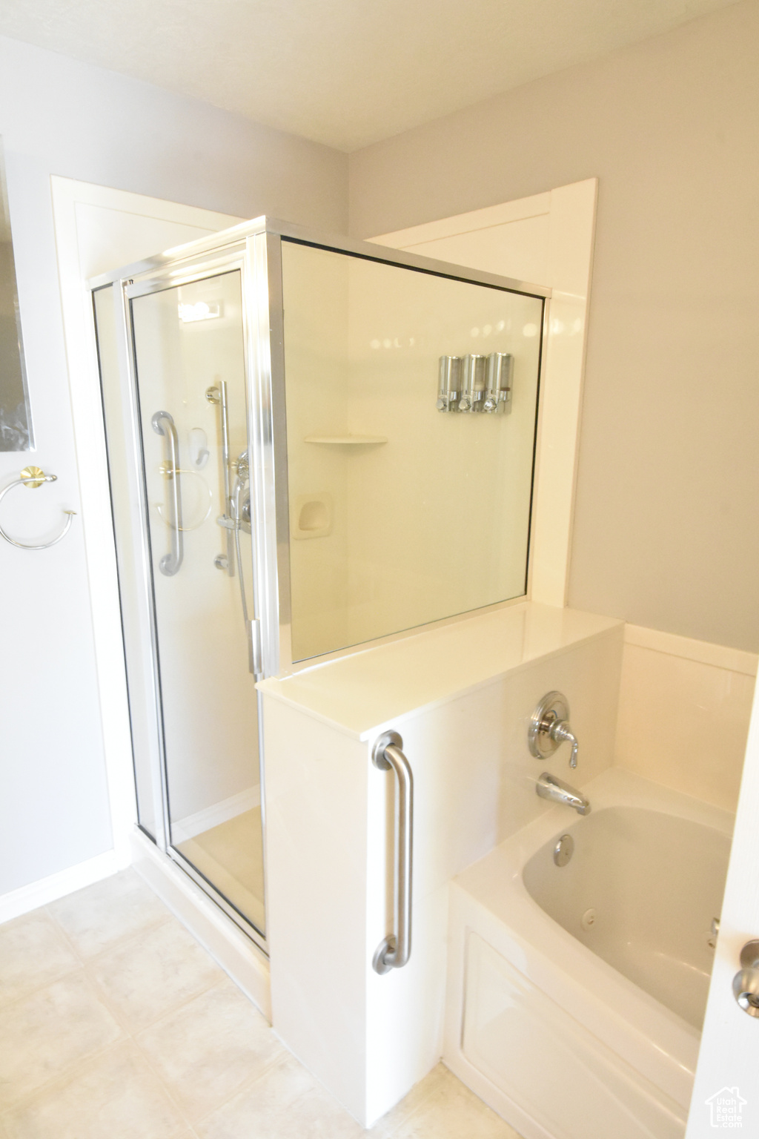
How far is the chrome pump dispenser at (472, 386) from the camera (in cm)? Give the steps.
Opposite edges: (475, 354), (471, 412)
Real span ≈ 17.7 cm
Apparent span = √((475 - 471)² + (412 - 354)²) = 58 px
Focal length ≈ 640 px
Depth = focal length × real span / apparent span = 640 × 17.7 / 58 = 195.3 cm
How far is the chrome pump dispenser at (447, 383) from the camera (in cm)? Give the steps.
Opposite edges: (450, 356), (447, 412)
Real span ≈ 17.5 cm
Apparent span = √((450 - 447)² + (412 - 356)²) = 56 px
Depth = focal length × real span / apparent span = 640 × 17.5 / 56 = 200.0 cm
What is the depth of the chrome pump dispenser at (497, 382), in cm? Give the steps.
Opposite edges: (500, 352), (497, 413)
Real span ≈ 18.5 cm
Apparent span = √((500 - 497)² + (413 - 352)²) = 61 px
Depth = focal length × real span / apparent span = 640 × 18.5 / 61 = 194.1 cm
